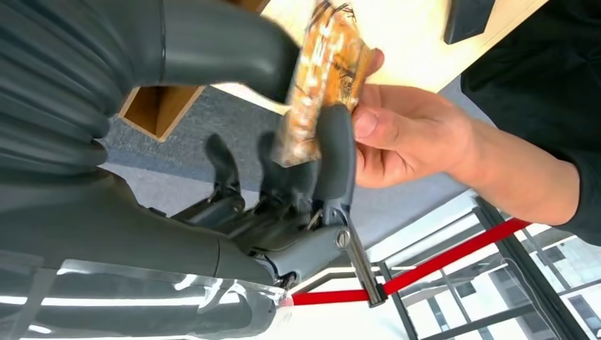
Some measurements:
Query: Please report the distance between the lens and point (436, 87). Give it in inches. A rough figure will do.
Result: 24 inches
